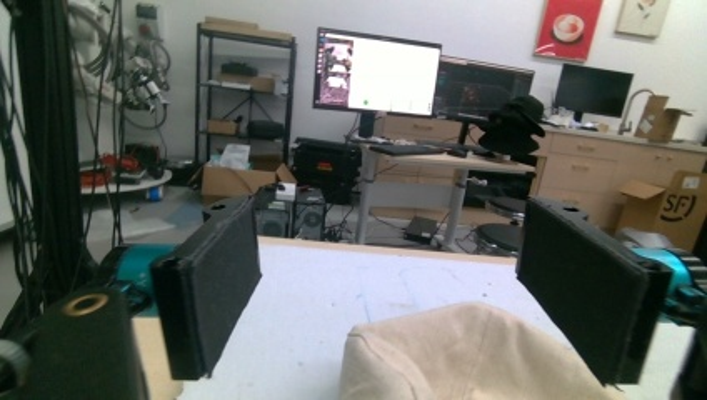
Printing this photo line by line beginning at the top, would the beige cloth hat start printing earlier than the lit monitor? -> No.
Should a planner that only sees the right half of the picture be able to grasp the beige cloth hat? -> Yes.
Where would the beige cloth hat land, bottom or top, once the image is given a quarter-turn counterclockwise? -> Top.
Would it be a mistake to say the beige cloth hat is farther from the camera than the lit monitor? -> Yes.
Sweeping upward from the bottom border of the picture, would the beige cloth hat be reached before the lit monitor? -> Yes.
